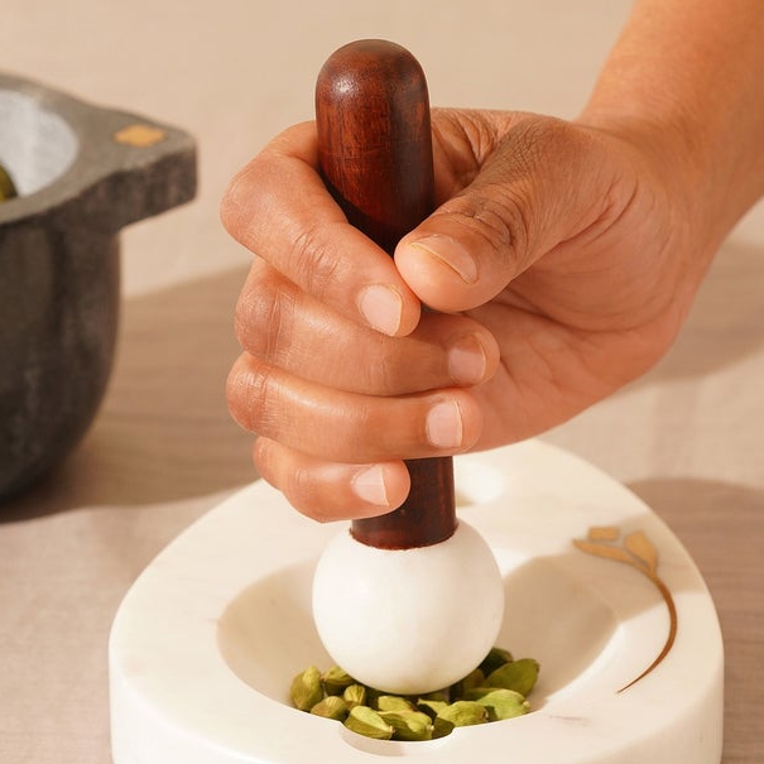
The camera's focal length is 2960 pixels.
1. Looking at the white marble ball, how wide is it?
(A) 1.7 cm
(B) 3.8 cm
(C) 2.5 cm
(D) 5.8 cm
(B)
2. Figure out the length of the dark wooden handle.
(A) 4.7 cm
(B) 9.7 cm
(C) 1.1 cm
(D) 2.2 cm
(B)
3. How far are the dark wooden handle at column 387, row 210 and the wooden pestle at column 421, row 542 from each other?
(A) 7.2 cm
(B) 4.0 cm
(A)
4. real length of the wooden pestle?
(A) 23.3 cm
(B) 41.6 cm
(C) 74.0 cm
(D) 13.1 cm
(D)
